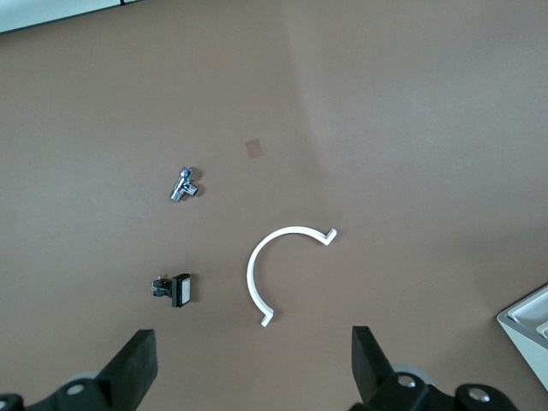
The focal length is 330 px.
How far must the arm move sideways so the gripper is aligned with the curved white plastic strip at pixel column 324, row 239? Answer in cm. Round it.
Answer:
9 centimetres right, more or less.
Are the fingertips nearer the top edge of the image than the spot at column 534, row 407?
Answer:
Yes.
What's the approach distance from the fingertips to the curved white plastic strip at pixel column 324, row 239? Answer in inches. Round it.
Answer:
15 inches or so.
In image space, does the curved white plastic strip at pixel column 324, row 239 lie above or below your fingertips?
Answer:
In the image, the curved white plastic strip at pixel column 324, row 239 is above the fingertips.
